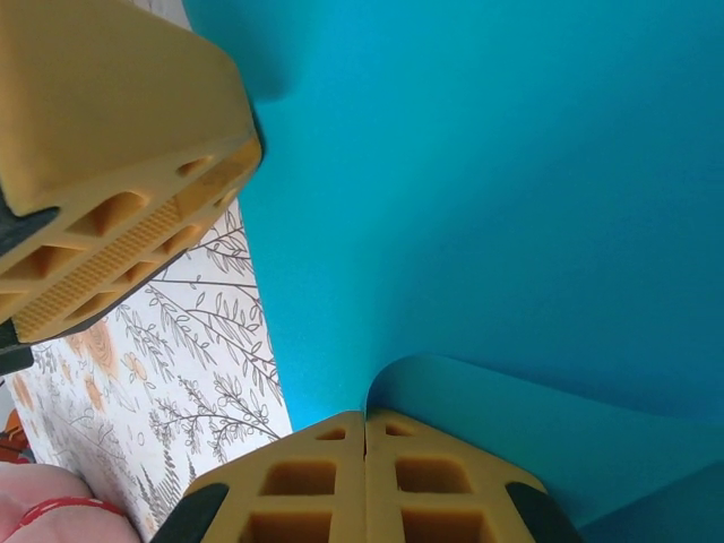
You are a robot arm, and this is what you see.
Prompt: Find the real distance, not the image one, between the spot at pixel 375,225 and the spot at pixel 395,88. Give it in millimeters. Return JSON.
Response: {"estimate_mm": 22}

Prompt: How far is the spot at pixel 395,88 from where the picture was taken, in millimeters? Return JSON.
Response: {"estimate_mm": 66}

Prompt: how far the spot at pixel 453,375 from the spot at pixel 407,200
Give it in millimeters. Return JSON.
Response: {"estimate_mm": 30}

